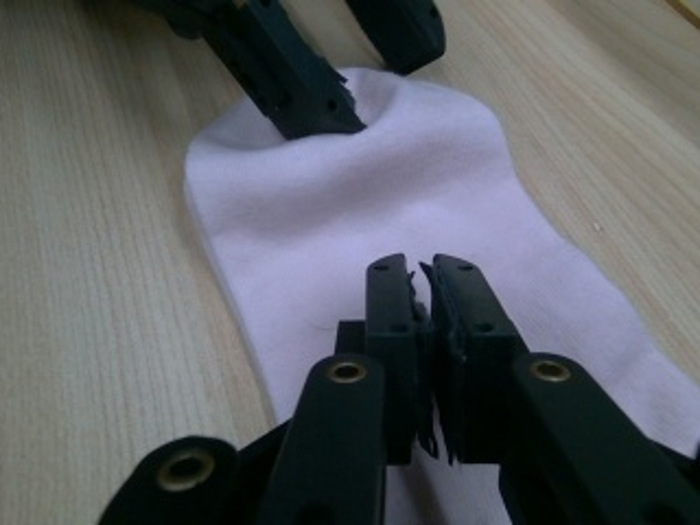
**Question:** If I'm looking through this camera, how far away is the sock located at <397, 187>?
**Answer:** approximately 11.5 cm

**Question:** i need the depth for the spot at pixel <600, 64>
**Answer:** approximately 15.9 cm

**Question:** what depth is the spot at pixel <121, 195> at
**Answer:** approximately 13.6 cm

